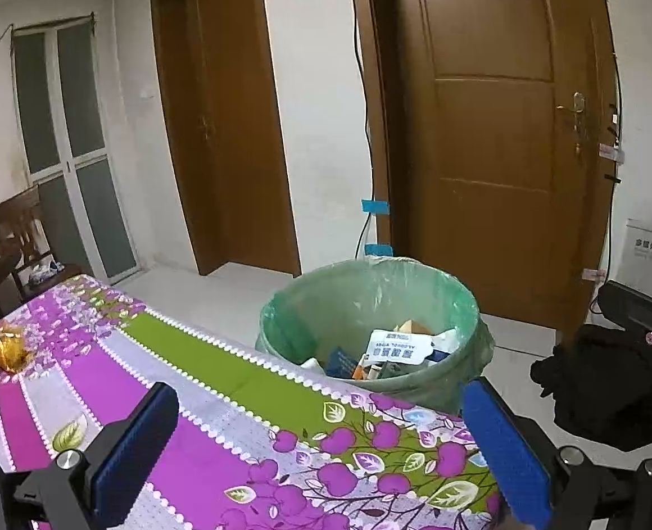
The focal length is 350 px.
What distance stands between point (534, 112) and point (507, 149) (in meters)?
0.21

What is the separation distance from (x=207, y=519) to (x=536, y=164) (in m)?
1.48

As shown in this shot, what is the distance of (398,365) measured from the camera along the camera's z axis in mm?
377

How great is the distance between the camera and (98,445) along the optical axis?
0.207ft

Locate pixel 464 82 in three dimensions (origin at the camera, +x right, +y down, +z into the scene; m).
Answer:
(0.563, -0.757, 1.189)

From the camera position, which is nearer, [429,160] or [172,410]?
[172,410]

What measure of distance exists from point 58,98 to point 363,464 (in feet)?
8.95

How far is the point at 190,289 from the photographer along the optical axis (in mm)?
2136

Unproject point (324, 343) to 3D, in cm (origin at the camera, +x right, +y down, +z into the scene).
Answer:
(-0.2, 11.5, 49.5)

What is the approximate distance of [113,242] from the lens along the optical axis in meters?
2.29

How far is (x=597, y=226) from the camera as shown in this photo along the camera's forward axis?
940mm

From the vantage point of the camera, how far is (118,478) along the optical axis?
0.06 meters

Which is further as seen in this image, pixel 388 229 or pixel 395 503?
pixel 388 229

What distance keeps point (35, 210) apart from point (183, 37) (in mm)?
1457

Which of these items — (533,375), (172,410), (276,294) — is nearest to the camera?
(172,410)

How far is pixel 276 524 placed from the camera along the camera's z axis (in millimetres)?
156

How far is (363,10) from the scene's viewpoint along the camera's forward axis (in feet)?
3.44

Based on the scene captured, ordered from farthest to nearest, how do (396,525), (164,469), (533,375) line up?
(533,375) → (164,469) → (396,525)

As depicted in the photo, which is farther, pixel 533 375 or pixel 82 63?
pixel 82 63

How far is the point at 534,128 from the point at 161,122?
6.790 ft

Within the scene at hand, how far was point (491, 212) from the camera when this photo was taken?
1.35 meters

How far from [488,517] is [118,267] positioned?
281.3 centimetres

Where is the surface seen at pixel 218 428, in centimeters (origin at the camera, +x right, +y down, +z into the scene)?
(-8.0, 12.1, 22.8)
